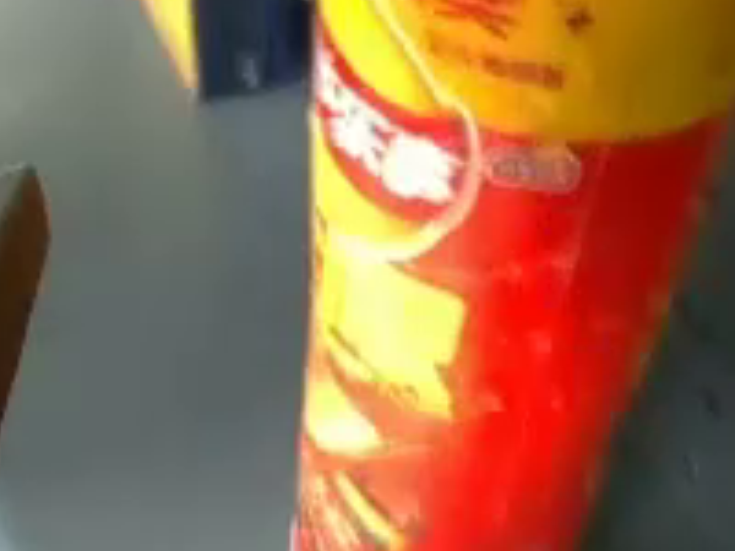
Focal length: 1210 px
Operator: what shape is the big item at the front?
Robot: Roughly cylindrical, like a tube
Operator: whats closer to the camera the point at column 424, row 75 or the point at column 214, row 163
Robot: The point at column 424, row 75
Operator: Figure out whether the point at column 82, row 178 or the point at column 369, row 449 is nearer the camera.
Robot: The point at column 369, row 449
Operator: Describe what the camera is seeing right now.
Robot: A red and yellow printed package fills much of the right side, with white characters on its label, and the view is blurry. Behind it is a grey surface, with a dark blue and yellow item at the top and part of a brown object at the left edge.
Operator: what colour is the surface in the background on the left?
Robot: It's a plain grey.
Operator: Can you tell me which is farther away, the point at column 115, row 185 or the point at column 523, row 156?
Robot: The point at column 115, row 185
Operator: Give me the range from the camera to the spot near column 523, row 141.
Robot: 15 centimeters
